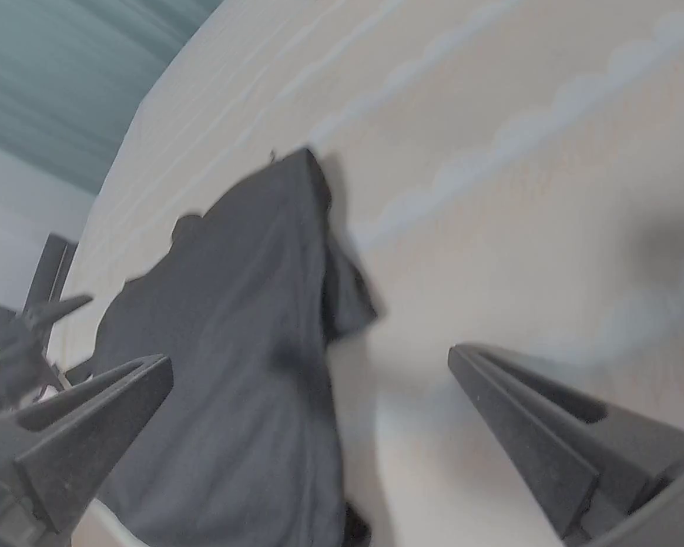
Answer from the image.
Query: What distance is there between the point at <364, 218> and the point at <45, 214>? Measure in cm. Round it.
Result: 264
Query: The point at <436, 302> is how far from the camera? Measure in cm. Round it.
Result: 11
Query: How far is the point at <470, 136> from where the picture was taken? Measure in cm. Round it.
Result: 11
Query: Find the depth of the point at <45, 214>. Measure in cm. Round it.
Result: 159
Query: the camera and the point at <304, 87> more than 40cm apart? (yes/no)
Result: No.
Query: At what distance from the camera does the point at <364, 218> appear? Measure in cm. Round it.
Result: 14
